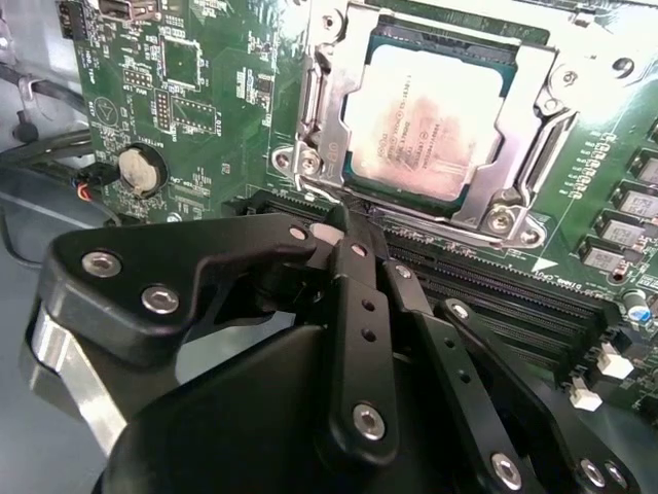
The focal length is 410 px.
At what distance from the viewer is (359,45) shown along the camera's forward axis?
0.398 ft

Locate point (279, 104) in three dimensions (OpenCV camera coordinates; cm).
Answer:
(-1.7, -5.1, 14.7)

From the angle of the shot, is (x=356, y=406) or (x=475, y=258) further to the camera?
(x=475, y=258)

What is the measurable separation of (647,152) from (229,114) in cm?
13.7

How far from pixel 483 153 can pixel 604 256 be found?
0.052 m

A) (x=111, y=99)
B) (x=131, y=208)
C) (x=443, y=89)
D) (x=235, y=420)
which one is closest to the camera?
(x=235, y=420)

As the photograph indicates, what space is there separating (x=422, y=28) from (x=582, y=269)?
97 millimetres

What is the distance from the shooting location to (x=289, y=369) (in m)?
0.074

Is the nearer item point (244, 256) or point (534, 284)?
point (244, 256)

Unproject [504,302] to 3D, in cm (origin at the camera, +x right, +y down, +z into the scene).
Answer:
(6.8, 2.2, 15.5)

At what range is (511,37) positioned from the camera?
0.110 m

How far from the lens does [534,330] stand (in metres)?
0.158

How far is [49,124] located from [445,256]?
0.692 ft

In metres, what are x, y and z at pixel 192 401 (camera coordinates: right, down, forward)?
(-0.020, 0.023, 0.060)

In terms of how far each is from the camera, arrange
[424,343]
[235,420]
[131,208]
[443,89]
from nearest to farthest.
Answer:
[235,420] < [424,343] < [443,89] < [131,208]

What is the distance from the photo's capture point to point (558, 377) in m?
0.159

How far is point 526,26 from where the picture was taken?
10.9cm

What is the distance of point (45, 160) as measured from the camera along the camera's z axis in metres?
0.217

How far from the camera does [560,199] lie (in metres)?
0.131

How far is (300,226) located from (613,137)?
3.72 inches

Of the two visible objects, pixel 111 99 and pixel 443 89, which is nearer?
pixel 443 89

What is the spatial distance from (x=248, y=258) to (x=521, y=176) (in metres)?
0.089

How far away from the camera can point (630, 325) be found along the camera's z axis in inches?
5.29
